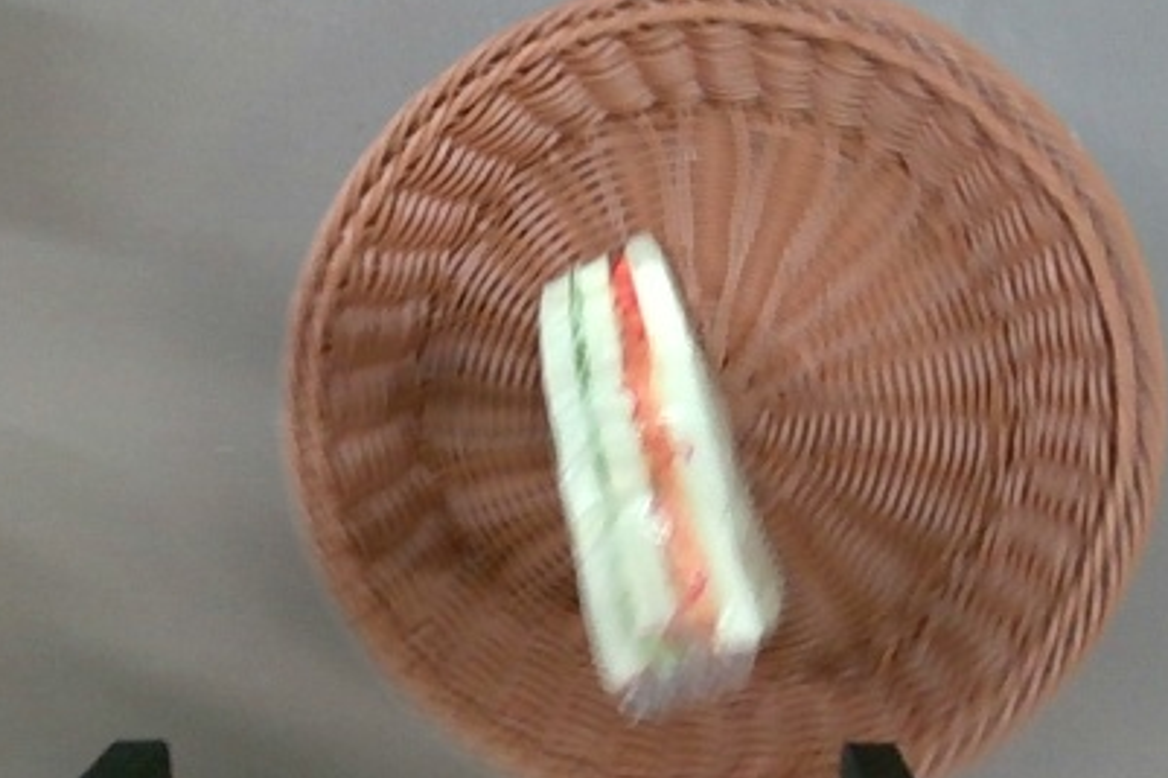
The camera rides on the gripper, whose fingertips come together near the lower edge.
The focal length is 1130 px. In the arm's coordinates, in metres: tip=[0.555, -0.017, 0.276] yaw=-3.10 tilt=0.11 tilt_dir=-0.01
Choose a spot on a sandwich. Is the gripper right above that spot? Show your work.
Sandwich: at (656, 482)
Where the gripper would land: (621, 476)
Offset right in the image ≈ 0.010 m
Offset up in the image ≈ -0.001 m
Image right, in the arm's axes = (cos(yaw), sin(yaw)) = (cos(-3.10), sin(-3.10)) = (-0.999, -0.042)
Image up, in the arm's axes = (-sin(yaw), cos(yaw)) = (0.042, -0.999)
Move = offset right × image right + offset up × image up = 0.010 × (-0.999, -0.042) + (-0.001) × (0.042, -0.999) = (-0.010, 0.001) m
Target = tip + move = (0.555, -0.017) + (-0.010, 0.001) = (0.545, -0.016) m
Distance to move = √((-0.010)² + 0.001²) = 0.010 m
Lined up (within 0.02 m)? 0.010 < 0.02, so yes
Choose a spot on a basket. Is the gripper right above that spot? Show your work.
Basket: at (945, 269)
Where the gripper would land: (621, 476)
Offset right in the image ≈ 0.108 m
Offset up in the image ≈ 0.057 m
Image right, in the arm's axes = (cos(yaw), sin(yaw)) = (cos(-3.10), sin(-3.10)) = (-0.999, -0.042)
Image up, in the arm's axes = (-sin(yaw), cos(yaw)) = (0.042, -0.999)
Move = offset right × image right + offset up × image up = 0.108 × (-0.999, -0.042) + 0.057 × (0.042, -0.999) = (-0.105, -0.061) m
Target = tip + move = (0.555, -0.017) + (-0.105, -0.061) = (0.450, -0.078) m
Distance to move = √((-0.105)² + (-0.061)²) = 0.121 m
Lined up (within 0.02 m)? 0.121 ≥ 0.02, so no
